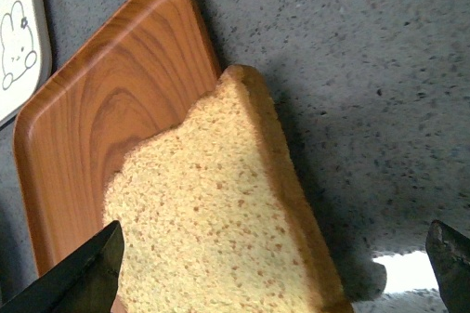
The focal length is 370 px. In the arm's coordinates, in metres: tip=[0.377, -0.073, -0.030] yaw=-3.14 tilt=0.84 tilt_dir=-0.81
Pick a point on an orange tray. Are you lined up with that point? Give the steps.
Orange tray: at (132, 82)
Spot straight below the gripper: (357, 208)
Error right in the image: about -0.144 m
Error up in the image: about 0.069 m
Image right, in the arm's axes = (cos(yaw), sin(yaw)) = (cos(-3.14), sin(-3.14)) = (-1.000, -0.002)
Image up, in the arm's axes = (-sin(yaw), cos(yaw)) = (0.002, -1.000)
Move = error right * image right + error up * image up = -0.144 * (-1.000, -0.002) + 0.069 * (0.002, -1.000) = (0.144, -0.069) m
Target = tip + move = (0.377, -0.073) + (0.144, -0.069) = (0.521, -0.142) m
Distance to move = sqrt(0.144^2 + (-0.069)^2) = 0.160 m
Lined up (within 0.02 m)? 0.160 >= 0.02, so no
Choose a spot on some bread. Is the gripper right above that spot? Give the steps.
Bread: at (228, 267)
Spot straight below the gripper: (357, 208)
Error right in the image: about -0.045 m
Error up in the image: about -0.027 m
Image right, in the arm's axes = (cos(yaw), sin(yaw)) = (cos(-3.14), sin(-3.14)) = (-1.000, -0.002)
Image up, in the arm's axes = (-sin(yaw), cos(yaw)) = (0.002, -1.000)
Move = error right * image right + error up * image up = -0.045 * (-1.000, -0.002) + (-0.027) * (0.002, -1.000) = (0.045, 0.027) m
Target = tip + move = (0.377, -0.073) + (0.045, 0.027) = (0.422, -0.046) m
Distance to move = sqrt(0.045^2 + 0.027^2) = 0.052 m
Lined up (within 0.02 m)? 0.052 >= 0.02, so no
